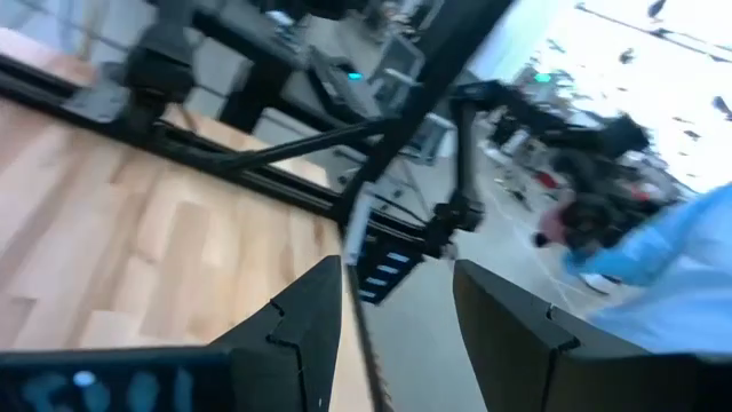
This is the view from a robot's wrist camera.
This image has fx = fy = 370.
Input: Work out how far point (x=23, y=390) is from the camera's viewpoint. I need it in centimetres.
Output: 4 cm
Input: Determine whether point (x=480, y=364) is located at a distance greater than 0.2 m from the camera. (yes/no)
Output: no
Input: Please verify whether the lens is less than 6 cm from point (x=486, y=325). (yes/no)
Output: no
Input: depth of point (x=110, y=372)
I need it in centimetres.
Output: 4 cm
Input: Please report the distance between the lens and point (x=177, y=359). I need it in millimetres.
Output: 36 mm
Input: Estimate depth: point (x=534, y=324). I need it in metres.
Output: 0.07 m
